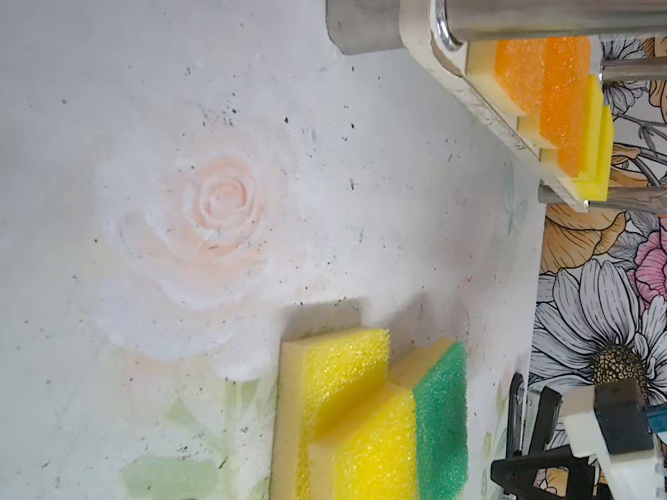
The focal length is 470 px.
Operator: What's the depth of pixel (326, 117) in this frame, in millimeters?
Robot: The depth is 253 mm.
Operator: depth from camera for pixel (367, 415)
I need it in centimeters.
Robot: About 24.0 cm from the camera.
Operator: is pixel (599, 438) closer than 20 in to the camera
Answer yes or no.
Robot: Yes
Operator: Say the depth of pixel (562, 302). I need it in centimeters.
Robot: 69.8 cm from the camera.
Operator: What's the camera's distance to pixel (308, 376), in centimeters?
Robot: Pixel (308, 376) sits about 23.2 cm away.
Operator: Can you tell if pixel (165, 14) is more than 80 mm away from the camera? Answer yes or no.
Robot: Yes
